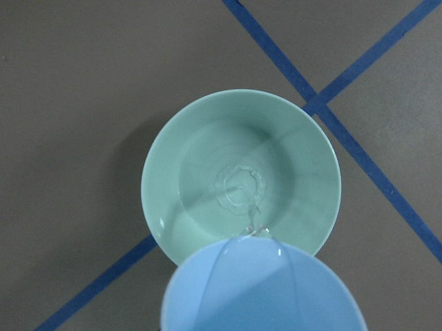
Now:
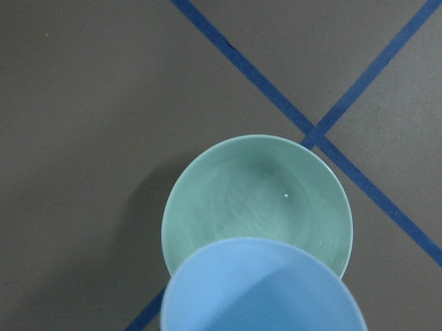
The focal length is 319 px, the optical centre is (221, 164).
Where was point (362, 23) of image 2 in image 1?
out of view
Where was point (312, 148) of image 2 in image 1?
[312, 115]
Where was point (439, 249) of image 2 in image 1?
[433, 235]
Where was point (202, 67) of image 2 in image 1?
[208, 21]
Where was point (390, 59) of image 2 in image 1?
[406, 32]
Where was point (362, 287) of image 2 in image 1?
[346, 263]
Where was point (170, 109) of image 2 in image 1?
[171, 61]
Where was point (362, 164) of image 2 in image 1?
[363, 138]
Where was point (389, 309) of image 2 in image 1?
[371, 289]
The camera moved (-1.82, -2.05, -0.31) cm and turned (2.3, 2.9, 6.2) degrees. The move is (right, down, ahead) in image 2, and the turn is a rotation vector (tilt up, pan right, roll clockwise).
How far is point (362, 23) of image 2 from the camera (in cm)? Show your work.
In image 1: out of view, so can't triangulate
Depth ≈ 25.1 cm
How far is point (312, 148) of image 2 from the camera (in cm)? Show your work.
In image 1: (312, 115)
Lens distortion: small
Corrected for the turn = (312, 115) rotated by (-2.3, -2.9, -6.2) degrees = (289, 120)
Shift in y = 120 − 148 = -28 px
Pixels from centre = 120 − 164 = -44 px
Depth = (focal length × move down − pixels from centre × move ahead) ÷ shift = (319 × (-2.05) − (-44) × (-0.31)) ÷ (-28) = (-653.95 − 13.64) ÷ (-28) = -667.59 ÷ (-28) = 23.8 cm
